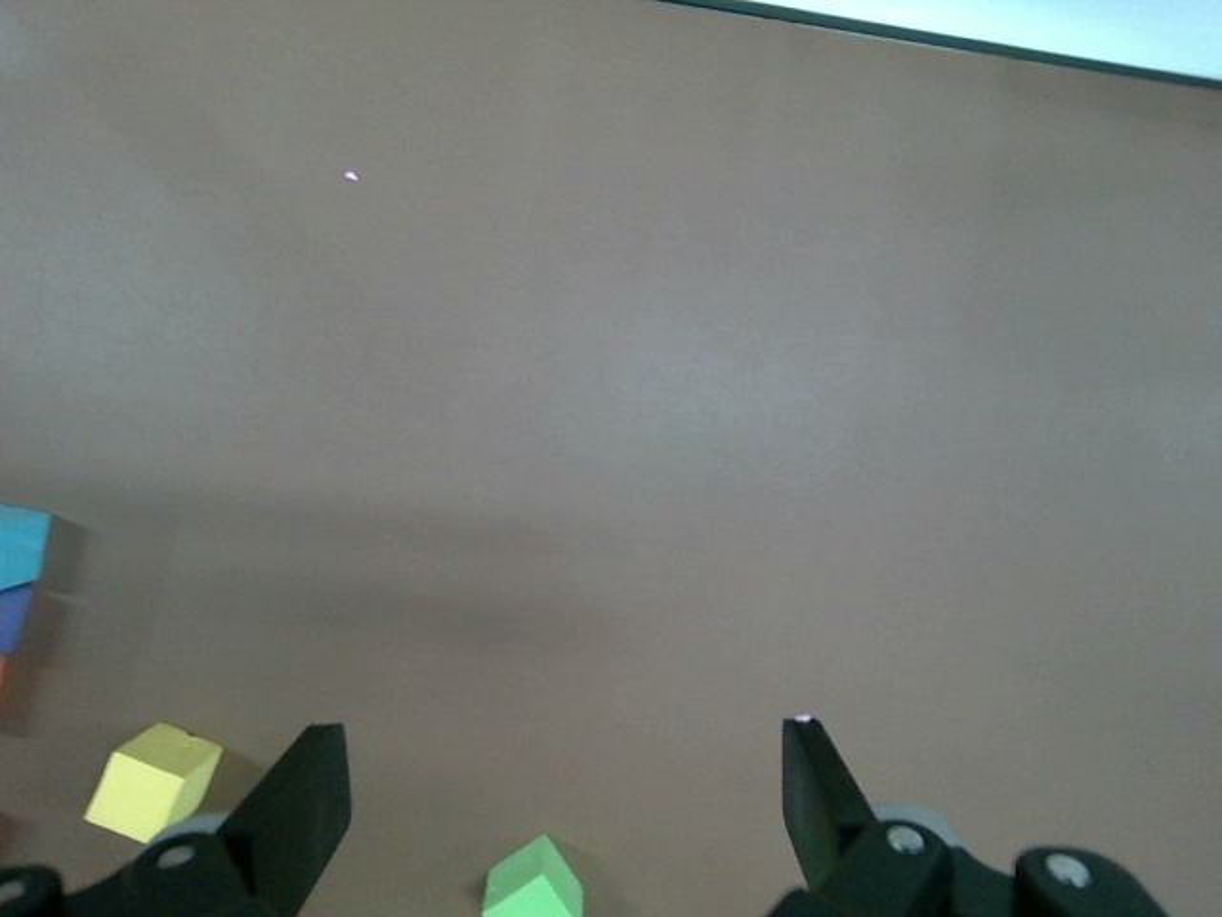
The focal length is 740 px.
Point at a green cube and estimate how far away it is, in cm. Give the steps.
Position in the image: (535, 881)
Endpoints: (487, 875), (575, 875)
Span in the image = 575 - 487 = 88 px
Actual span ≈ 7.6 cm
Depth = focal length · actual span / span in the image = 740 · 7.6 / 88 = 63.9 cm
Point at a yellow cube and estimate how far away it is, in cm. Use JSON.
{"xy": [153, 780], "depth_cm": 57.0}
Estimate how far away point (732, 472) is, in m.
0.639
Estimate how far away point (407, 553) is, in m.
0.633
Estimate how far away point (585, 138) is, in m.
0.624
